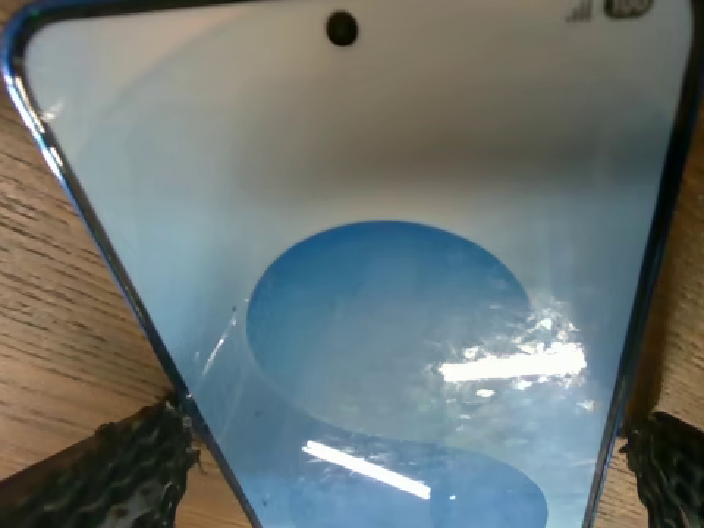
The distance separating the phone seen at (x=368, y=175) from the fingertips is 0.055m.
